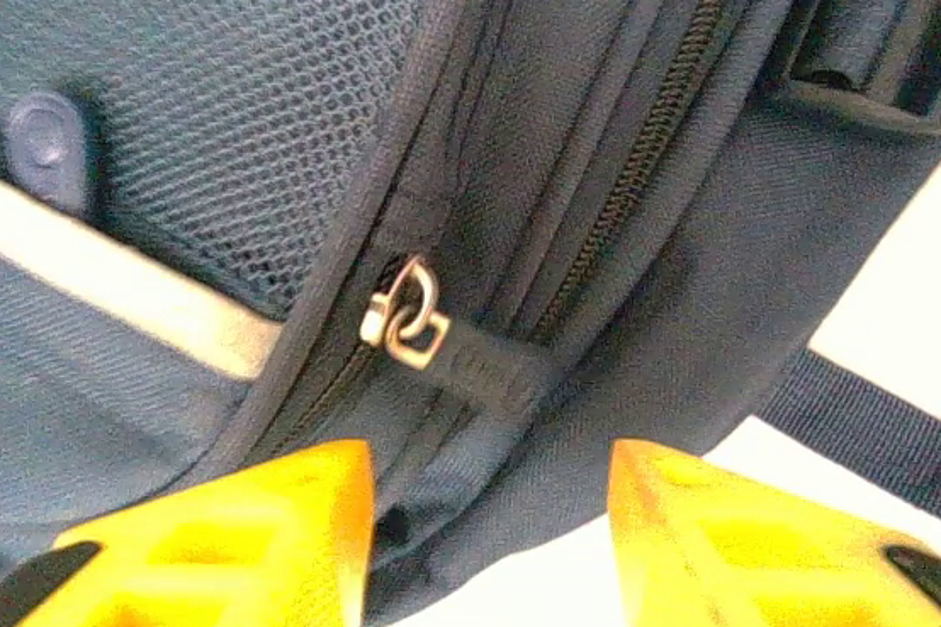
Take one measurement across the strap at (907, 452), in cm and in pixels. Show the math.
True size ≈ 2.2 cm
Edges: (890, 490), (926, 413)
Size in the image = √((926 - 890)² + (490 - 413)²) = 85 px
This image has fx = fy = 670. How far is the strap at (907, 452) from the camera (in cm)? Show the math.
Distance from the camera = focal length × true size / size in the image = 670 × 2.2 / 85 = 17.3 cm
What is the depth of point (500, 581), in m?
0.196
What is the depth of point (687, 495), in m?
0.074
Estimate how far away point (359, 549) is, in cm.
8.8
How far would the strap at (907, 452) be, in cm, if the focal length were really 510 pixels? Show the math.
Distance from the camera = focal length × true size / size in the image = 510 × 2.2 / 85 = 13.2 cm
